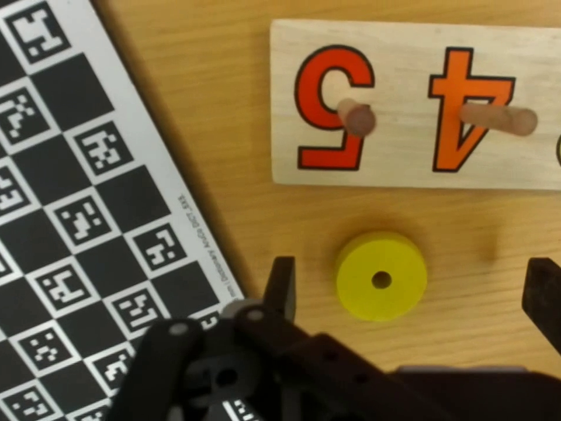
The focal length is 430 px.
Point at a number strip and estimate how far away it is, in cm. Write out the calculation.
Position in the image: (399, 147)
Edge pixels: (484, 188), (488, 26)
Apparent span = sqrt((488 - 484)^2 + (188 - 26)^2) = 162 px
Physical span ≈ 5.4 cm
Distance = focal length * physical span / apparent span = 430 * 5.4 / 162 = 14.3 cm
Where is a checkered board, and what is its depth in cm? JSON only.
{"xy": [78, 193], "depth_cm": 15.2}
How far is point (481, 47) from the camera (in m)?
0.139
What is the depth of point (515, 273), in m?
0.179
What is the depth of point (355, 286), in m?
0.167
